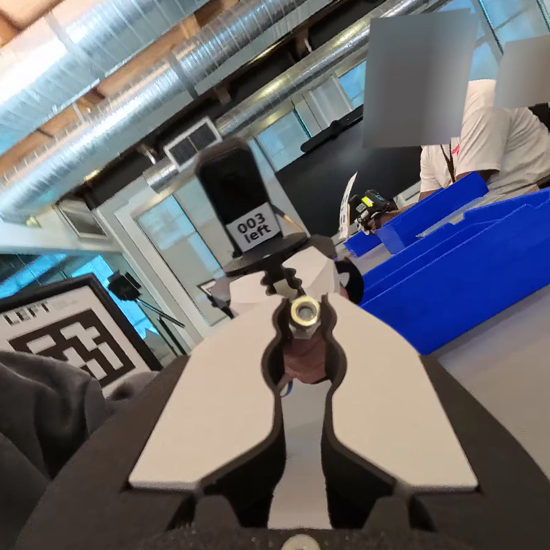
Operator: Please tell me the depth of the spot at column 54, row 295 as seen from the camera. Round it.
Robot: 0.68 meters
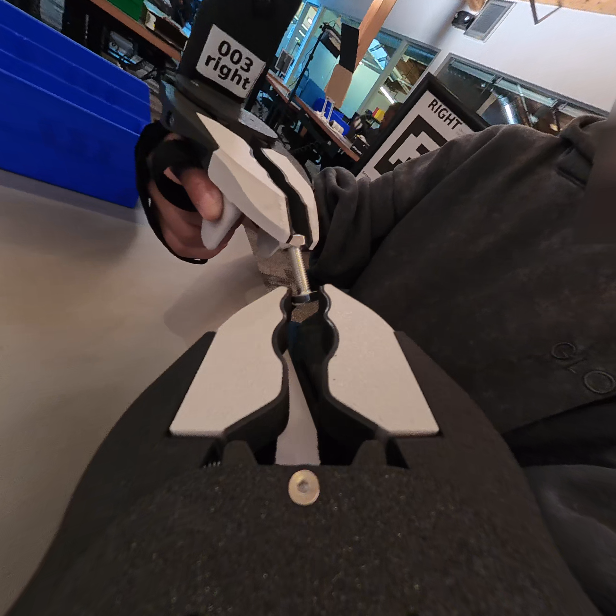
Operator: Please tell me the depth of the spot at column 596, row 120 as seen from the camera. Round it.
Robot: 0.31 meters
